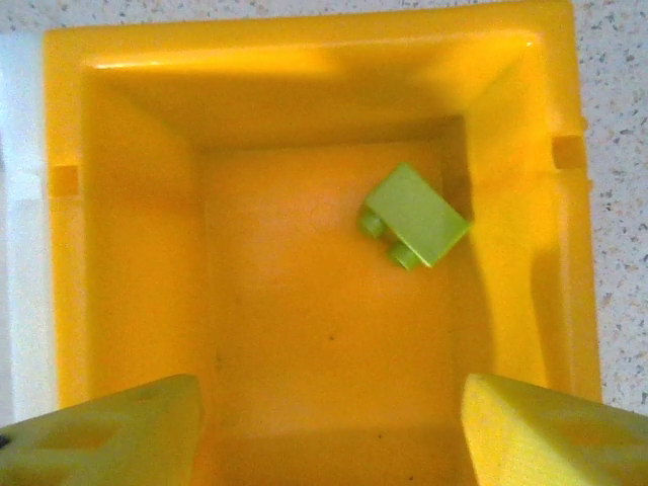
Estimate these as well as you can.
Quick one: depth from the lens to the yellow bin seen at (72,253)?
Approx. 8.8 cm.
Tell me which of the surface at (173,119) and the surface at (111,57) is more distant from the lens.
The surface at (173,119).
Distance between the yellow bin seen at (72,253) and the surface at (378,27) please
Approx. 8.5 cm.
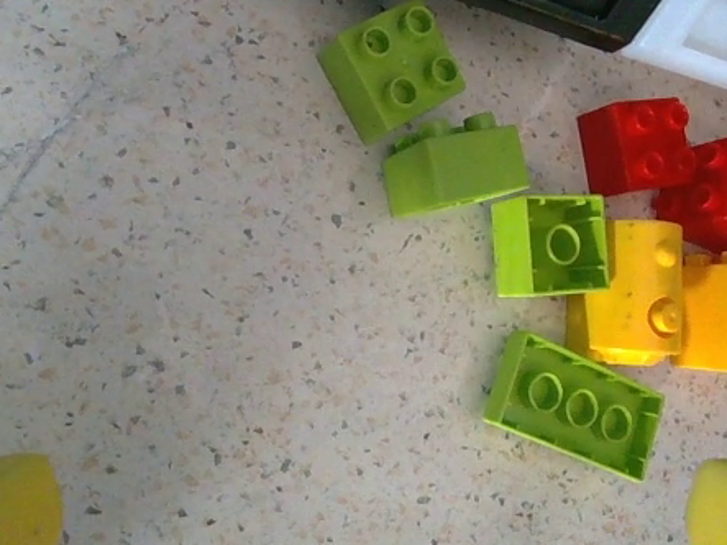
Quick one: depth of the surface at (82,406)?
Approx. 16.8 cm.
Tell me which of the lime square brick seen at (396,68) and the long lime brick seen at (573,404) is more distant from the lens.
The long lime brick.
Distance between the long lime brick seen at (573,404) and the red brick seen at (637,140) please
Approx. 9.4 cm.
